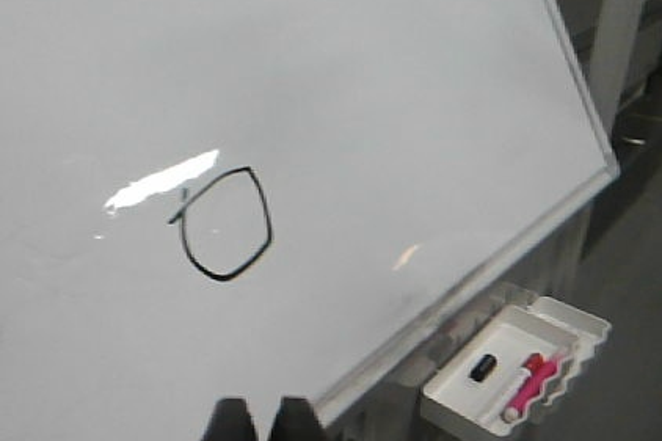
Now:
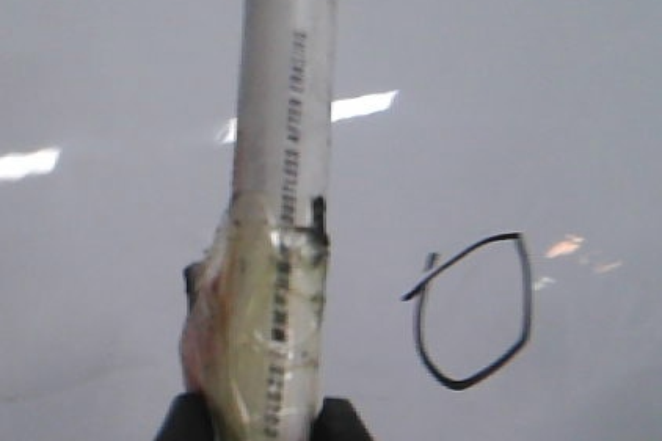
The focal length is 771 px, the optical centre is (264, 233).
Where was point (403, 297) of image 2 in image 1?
[169, 221]
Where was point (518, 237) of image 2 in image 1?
[249, 170]
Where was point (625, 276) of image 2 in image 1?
[336, 186]
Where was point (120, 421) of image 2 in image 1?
out of view
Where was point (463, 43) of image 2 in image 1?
[165, 42]
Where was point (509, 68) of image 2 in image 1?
[205, 55]
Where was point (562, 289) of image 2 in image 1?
[289, 201]
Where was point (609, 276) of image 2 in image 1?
[323, 188]
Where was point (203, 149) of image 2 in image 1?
out of view
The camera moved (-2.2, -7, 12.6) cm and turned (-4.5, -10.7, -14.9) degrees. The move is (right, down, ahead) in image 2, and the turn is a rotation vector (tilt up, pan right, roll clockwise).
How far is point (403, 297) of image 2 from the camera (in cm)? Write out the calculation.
Match in image 1: (169, 221)
Lens distortion: small
With the camera's turn undone = (169, 221) rotated by (4.5, 10.7, 14.9) degrees = (326, 156)
Disparity in y = 156 - 297 = -141 px
Pixels from centre = 156 - 233 = -77 px
Depth = (focal length · move down - pixels from centre · move ahead) / disparity = (771 · (-7) - (-77) · 12.6) / (-141) = (-5397 - (-970.2)) / (-141) = -4426.8 / (-141) = 31.4 cm
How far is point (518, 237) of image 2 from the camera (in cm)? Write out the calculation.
Match in image 1: (249, 170)
Lens distortion: small
With the camera's turn undone = (249, 170) rotated by (4.5, 10.7, 14.9) degrees = (418, 125)
Disparity in y = 125 - 237 = -112 px
Pixels from centre = 125 - 233 = -108 px
Depth = (focal length · move down - pixels from centre · move ahead) / disparity = (771 · (-7) - (-108) · 12.6) / (-112) = (-5397 - (-1360.8)) / (-112) = -4036.2 / (-112) = 36.0 cm
